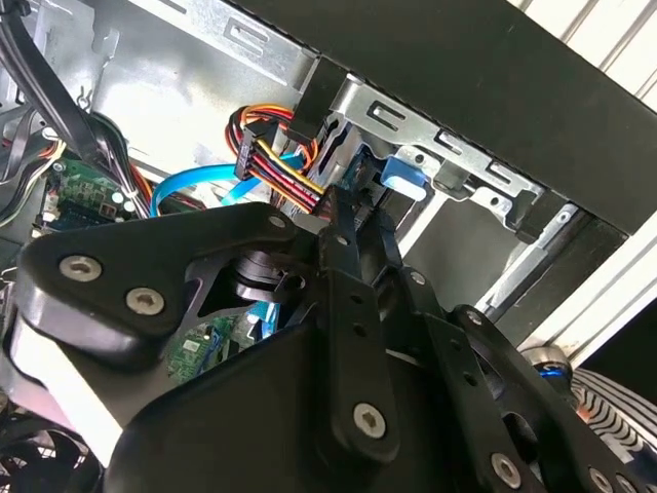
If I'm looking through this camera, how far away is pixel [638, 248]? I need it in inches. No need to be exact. Approximately 15 inches.
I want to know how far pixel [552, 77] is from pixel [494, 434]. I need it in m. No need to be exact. Approximately 0.10 metres.
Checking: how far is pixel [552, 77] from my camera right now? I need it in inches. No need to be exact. Approximately 5 inches.
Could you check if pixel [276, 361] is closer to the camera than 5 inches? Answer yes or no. Yes.
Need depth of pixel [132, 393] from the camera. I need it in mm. Approximately 64 millimetres.
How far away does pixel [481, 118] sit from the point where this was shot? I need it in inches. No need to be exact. Approximately 5 inches.
